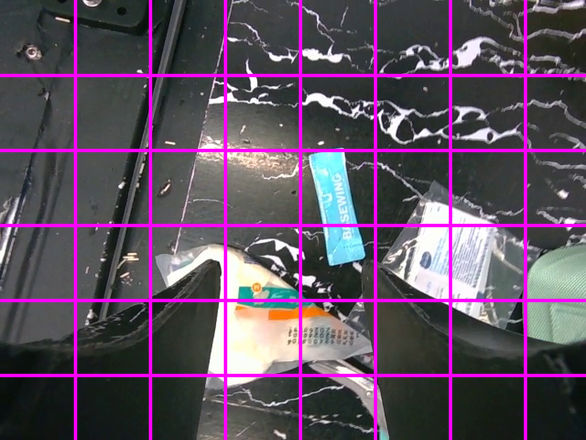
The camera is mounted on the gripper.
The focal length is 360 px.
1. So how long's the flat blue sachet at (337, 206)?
7.7cm.
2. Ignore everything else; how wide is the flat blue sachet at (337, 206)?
2.2cm.
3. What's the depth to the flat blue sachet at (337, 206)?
24.0cm.
